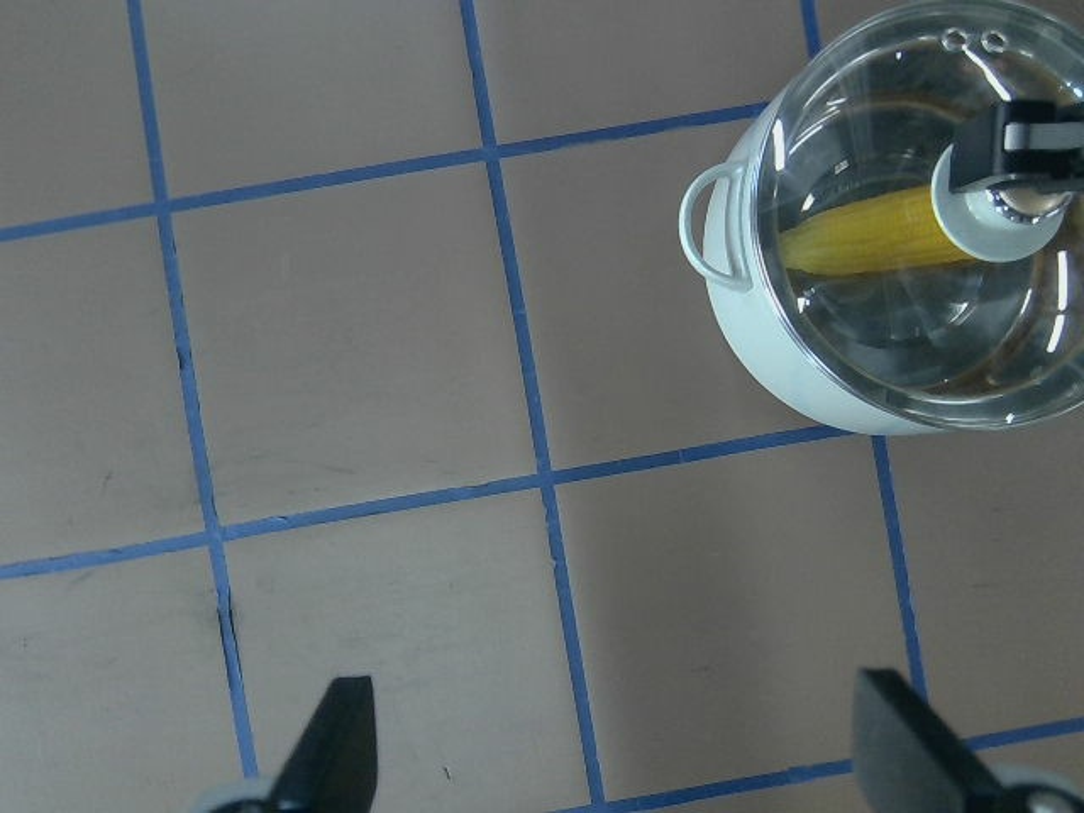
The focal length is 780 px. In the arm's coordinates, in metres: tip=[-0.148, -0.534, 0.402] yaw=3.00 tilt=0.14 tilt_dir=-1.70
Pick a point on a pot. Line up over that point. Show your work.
Pot: at (791, 375)
Spot straight below the gripper: (566, 508)
Offset right in the picture ≈ 0.135 m
Offset up in the picture ≈ 0.087 m
Picture right, in the arm's axes = (cos(yaw), sin(yaw)) = (cos(3.00), sin(3.00)) = (-0.990, 0.141)
Picture up, in the arm's axes = (-sin(yaw), cos(yaw)) = (-0.141, -0.990)
Move = offset right · picture right + offset up · picture up = 0.135 · (-0.990, 0.141) + 0.087 · (-0.141, -0.990) = (-0.146, -0.067) m
Target = tip + move = (-0.148, -0.534) + (-0.146, -0.067) = (-0.294, -0.601) m
Length of the move = √((-0.146)² + (-0.067)²) = 0.161 m
Lined up before moving (within 0.02 m)? 0.161 ≥ 0.02, so no
